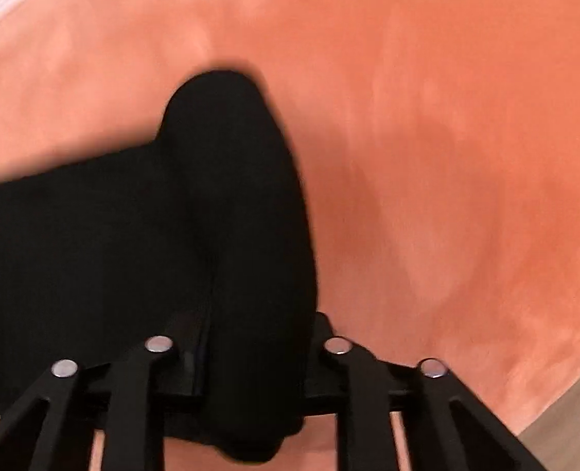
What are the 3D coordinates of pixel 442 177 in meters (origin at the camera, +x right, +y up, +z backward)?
(0.083, 0.029, -0.155)

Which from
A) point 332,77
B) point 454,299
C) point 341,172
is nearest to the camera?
point 454,299

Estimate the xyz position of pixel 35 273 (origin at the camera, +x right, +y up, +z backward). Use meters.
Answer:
(-0.168, -0.031, -0.162)

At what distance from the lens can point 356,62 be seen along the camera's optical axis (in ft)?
0.62

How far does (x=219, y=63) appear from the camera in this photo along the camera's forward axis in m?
0.20

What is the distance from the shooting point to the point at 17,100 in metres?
0.25

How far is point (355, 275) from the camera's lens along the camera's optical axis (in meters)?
0.14

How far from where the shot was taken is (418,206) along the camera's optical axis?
0.498 feet

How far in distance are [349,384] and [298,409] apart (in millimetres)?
14

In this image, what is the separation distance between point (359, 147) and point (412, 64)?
0.08 meters

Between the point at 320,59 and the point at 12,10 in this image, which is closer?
the point at 320,59

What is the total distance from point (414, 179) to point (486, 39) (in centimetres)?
16.1

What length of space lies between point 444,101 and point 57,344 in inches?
11.06

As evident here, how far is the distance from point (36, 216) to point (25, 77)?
0.859 feet

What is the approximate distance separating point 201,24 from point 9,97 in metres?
0.29

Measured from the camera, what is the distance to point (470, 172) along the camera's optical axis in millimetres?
153

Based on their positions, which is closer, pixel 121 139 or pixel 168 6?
pixel 121 139

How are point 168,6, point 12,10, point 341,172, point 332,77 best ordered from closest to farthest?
point 341,172
point 332,77
point 168,6
point 12,10

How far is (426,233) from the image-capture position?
147 mm

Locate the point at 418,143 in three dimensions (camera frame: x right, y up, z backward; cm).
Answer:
(7.3, 4.9, -16.3)

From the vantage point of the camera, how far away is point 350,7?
21.0 cm

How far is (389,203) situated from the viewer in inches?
6.07
